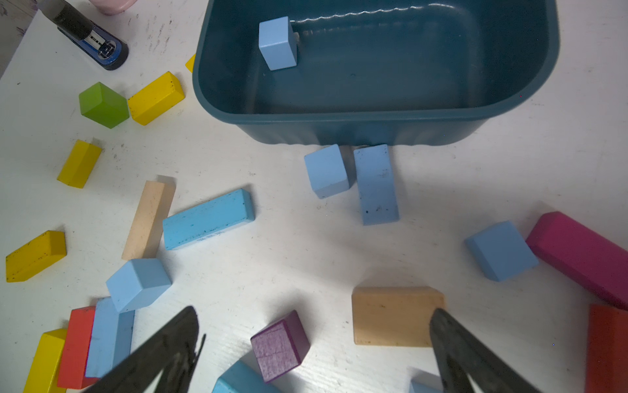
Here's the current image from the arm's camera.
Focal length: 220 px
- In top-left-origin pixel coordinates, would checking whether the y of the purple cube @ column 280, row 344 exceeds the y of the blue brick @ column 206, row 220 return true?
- yes
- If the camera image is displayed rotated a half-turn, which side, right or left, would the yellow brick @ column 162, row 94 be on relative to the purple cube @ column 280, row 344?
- right
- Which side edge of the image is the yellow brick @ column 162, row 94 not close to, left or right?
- right
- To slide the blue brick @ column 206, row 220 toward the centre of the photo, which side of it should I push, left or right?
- left
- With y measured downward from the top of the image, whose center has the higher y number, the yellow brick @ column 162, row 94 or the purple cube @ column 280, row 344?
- the purple cube
